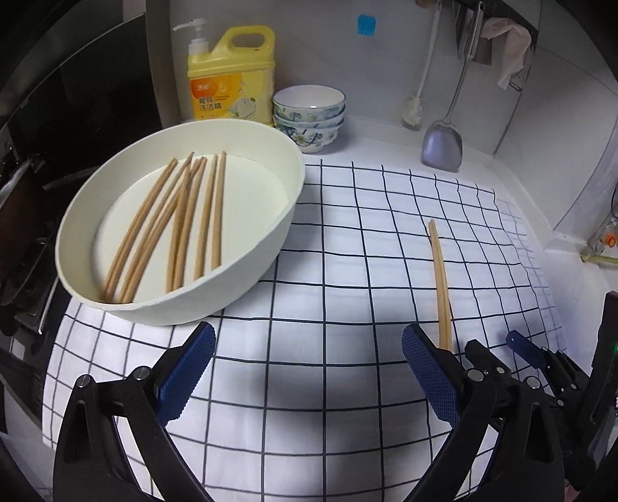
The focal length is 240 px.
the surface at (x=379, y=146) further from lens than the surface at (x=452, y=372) yep
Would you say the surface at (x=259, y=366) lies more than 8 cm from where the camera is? yep
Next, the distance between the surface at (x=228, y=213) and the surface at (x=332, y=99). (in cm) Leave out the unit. 25.6
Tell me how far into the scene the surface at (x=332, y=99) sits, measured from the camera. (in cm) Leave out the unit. 32.2
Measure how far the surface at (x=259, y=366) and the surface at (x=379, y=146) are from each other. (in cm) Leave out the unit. 43.7
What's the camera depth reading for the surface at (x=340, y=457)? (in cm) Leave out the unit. 13.6
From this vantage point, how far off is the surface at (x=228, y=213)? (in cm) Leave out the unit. 24.7
